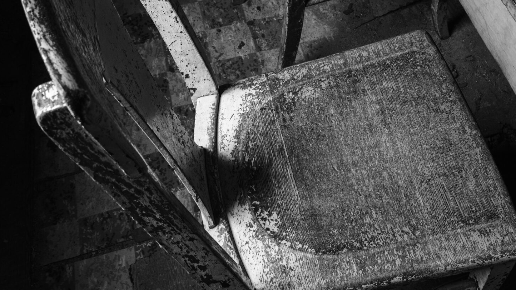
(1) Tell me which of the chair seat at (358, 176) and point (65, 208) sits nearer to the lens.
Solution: chair seat at (358, 176)
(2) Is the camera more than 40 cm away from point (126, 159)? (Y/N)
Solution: Y
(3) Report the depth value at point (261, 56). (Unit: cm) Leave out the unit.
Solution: 192
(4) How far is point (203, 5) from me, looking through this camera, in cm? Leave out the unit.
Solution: 203
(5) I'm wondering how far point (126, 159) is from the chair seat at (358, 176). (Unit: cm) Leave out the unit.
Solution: 42
